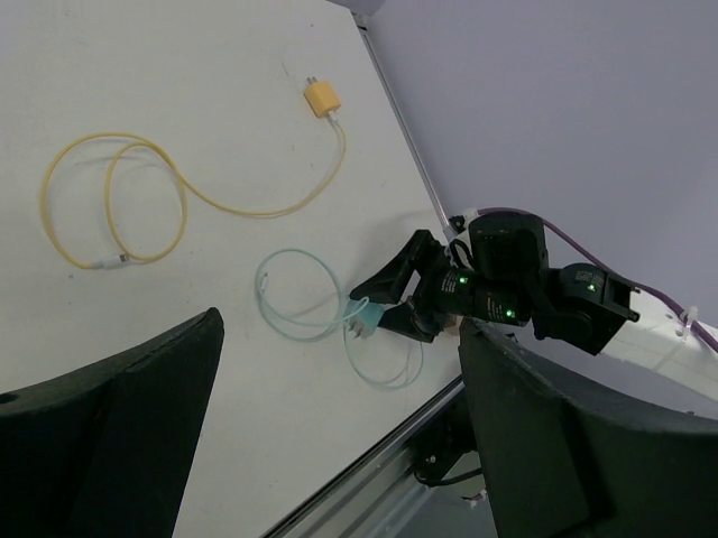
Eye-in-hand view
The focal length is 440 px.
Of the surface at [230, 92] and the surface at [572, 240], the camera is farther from the surface at [572, 240].
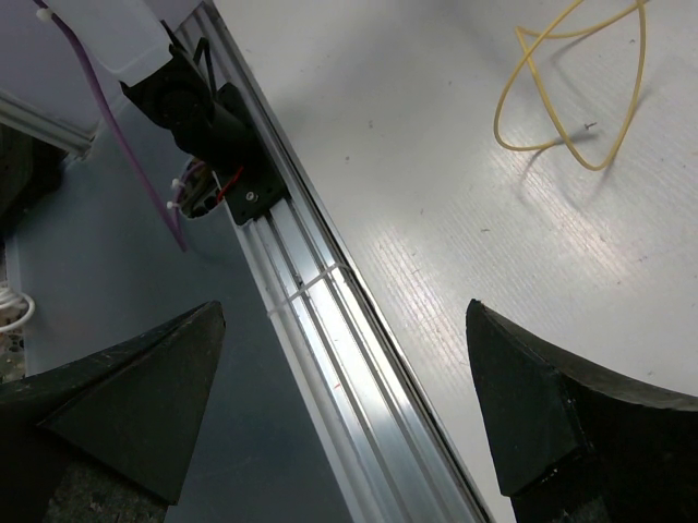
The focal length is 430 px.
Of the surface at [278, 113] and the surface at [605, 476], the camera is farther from the surface at [278, 113].
